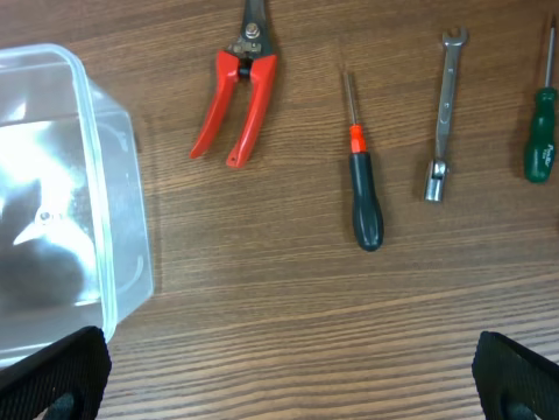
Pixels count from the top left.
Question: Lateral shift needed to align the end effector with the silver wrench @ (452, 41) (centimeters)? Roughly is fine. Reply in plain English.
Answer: The lateral move that lines the hand up with the silver wrench @ (452, 41) is 13cm right.

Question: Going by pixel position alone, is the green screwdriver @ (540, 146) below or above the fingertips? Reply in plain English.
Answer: In the image, the green screwdriver @ (540, 146) is above the fingertips.

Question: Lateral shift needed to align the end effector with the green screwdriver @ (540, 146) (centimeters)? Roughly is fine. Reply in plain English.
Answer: The lateral move that lines the hand up with the green screwdriver @ (540, 146) is 19cm right.

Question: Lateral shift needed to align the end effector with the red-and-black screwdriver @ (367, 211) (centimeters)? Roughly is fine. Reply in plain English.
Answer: The lateral move that lines the hand up with the red-and-black screwdriver @ (367, 211) is 6cm right.

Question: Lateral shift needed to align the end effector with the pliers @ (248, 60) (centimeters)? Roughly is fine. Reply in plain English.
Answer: The lateral move that lines the hand up with the pliers @ (248, 60) is 4cm left.

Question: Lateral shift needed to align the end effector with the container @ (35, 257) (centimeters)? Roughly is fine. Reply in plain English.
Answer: The lateral move that lines the hand up with the container @ (35, 257) is 22cm left.

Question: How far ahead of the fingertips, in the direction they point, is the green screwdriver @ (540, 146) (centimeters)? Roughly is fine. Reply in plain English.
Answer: The approach depth from the fingertips to the green screwdriver @ (540, 146) is about 21cm.

